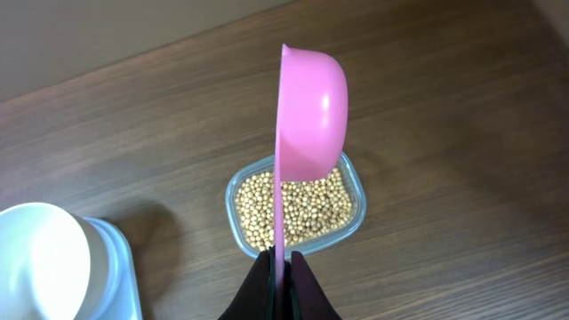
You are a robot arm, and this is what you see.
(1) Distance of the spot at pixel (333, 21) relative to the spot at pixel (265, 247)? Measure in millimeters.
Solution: Approximately 392 mm.
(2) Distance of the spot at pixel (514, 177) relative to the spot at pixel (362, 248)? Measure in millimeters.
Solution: Approximately 232 mm.
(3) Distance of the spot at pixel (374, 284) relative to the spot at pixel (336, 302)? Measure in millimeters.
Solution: Approximately 55 mm.
